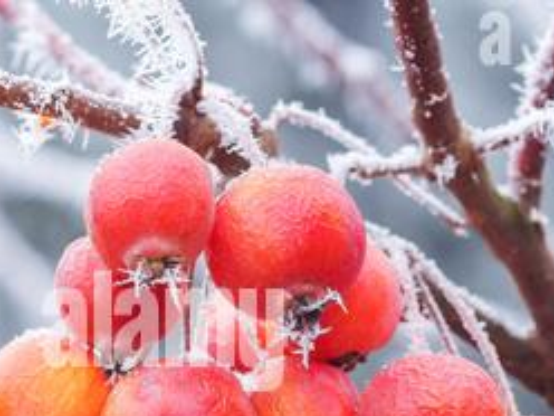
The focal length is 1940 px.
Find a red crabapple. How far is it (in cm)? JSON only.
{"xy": [289, 240], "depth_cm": 26.4}
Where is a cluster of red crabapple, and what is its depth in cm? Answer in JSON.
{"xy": [271, 381], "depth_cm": 28.0}
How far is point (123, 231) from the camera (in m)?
0.26
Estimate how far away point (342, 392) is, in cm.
28.1
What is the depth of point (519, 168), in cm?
33.8
